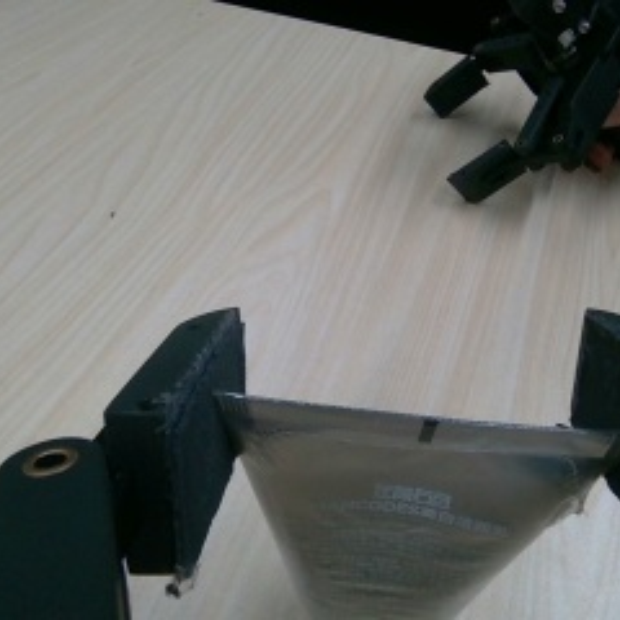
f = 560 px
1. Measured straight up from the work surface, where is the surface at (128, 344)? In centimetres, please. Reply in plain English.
It's 0.0 centimeters up.
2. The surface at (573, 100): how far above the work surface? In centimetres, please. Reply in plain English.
It's 7.1 centimeters up.
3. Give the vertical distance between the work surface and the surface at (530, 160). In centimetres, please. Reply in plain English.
Its height is 3.9 centimeters.
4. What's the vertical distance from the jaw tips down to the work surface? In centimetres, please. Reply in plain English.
I'd estimate 12.5 centimeters.
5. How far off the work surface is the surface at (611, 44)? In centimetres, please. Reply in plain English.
It's 9.1 centimeters up.
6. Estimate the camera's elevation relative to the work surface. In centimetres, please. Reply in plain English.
It's 21.6 centimeters up.
